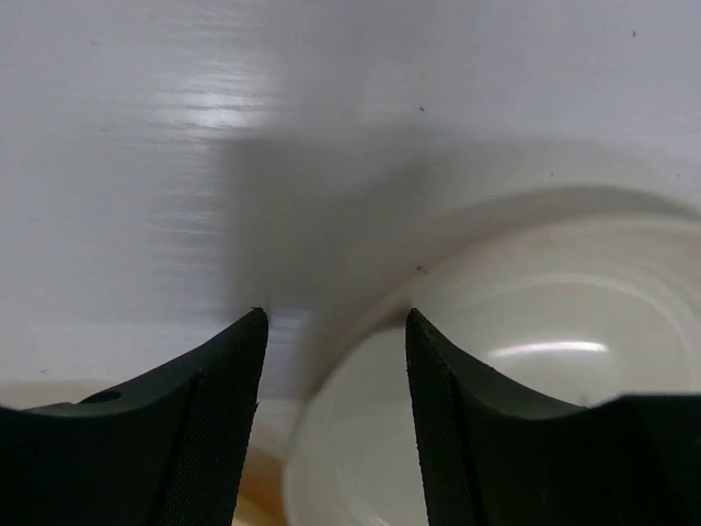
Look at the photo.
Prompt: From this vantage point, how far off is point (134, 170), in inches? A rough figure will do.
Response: 5 inches

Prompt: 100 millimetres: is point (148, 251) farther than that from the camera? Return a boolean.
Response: True

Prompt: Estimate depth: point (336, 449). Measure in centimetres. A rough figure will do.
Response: 18 centimetres

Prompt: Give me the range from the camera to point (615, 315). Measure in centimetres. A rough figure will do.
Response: 16 centimetres

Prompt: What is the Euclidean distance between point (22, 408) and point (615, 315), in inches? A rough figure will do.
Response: 9 inches

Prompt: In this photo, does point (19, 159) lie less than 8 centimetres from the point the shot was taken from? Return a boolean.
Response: False

